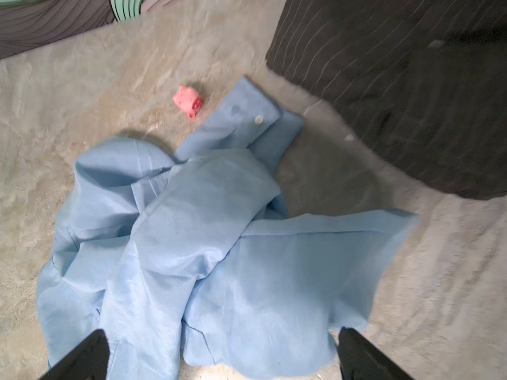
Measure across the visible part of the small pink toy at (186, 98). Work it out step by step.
True span ≈ 4.0 cm
Edges: (177, 90), (199, 110)
Span in pixels = √((199 − 177)² + (110 − 90)²) = 30 px
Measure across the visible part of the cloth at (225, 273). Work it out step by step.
True span ≈ 27.3 cm
Edges: (172, 156), (272, 378)
Span in pixels = √((272 − 172)² + (378 − 156)²) = 243 px
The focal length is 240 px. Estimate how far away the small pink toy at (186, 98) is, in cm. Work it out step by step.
Distance = focal length × true span ÷ span in pixels = 240 × 4.0 ÷ 30 = 32.0 cm
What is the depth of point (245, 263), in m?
0.167
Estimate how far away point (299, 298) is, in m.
0.145
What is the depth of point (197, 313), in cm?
18.6
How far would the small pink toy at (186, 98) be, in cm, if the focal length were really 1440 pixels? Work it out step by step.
Distance = focal length × true span ÷ span in pixels = 1440 × 4.0 ÷ 30 = 192.0 cm
